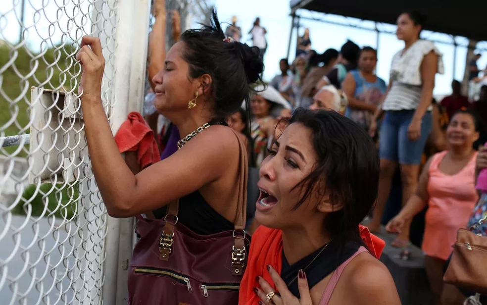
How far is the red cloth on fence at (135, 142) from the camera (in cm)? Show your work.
Edges: (127, 114), (160, 160)
True size ≈ 23.9 cm
Size in pixels = sqrt((160 - 127)^2 + (160 - 114)^2) = 57 px
Focal length ≈ 440 px
Depth = focal length * true size / size in pixels = 440 * 23.9 / 57 = 184.5 cm
